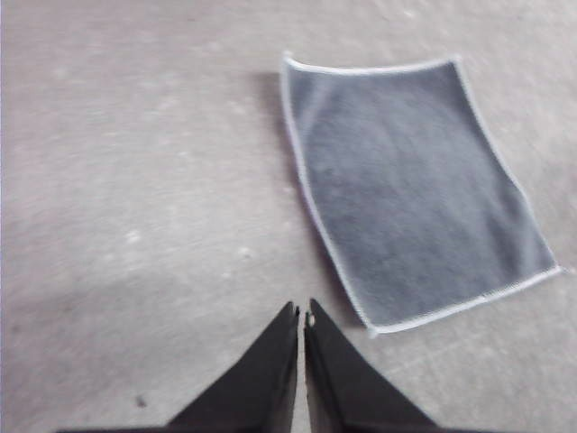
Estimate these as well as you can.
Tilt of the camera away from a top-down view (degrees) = 30
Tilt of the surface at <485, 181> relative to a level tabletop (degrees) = 1
